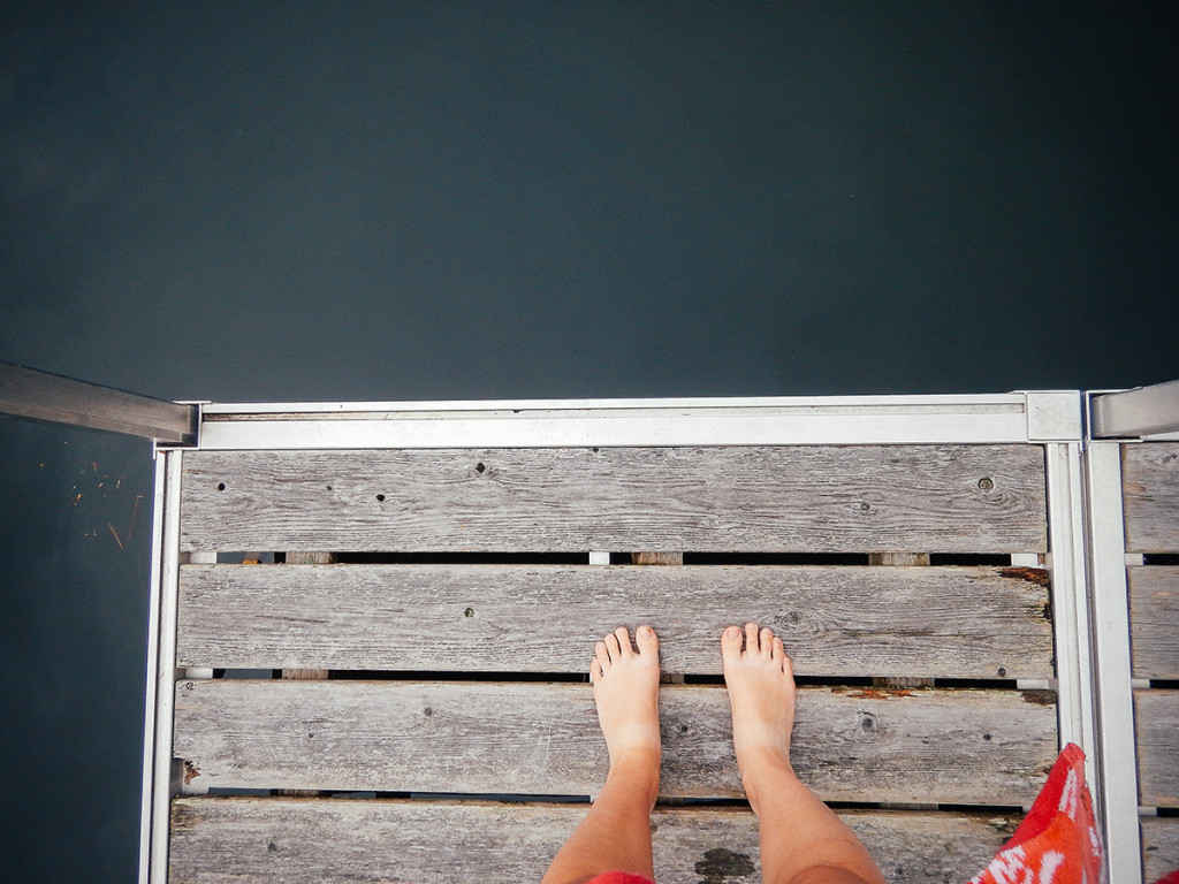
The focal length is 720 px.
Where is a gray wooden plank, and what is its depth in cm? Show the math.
Pixel: (576, 745)
Opposite edges: (175, 739), (1052, 745)
Apparent size = sqrt((1052 - 175)^2 + (745 - 739)^2) = 877 px
Real size ≈ 116.0 cm
Depth = focal length * real size / apparent size = 720 * 116.0 / 877 = 95.2 cm
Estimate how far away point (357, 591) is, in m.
0.97
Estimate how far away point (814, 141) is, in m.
1.18
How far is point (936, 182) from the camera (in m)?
1.17
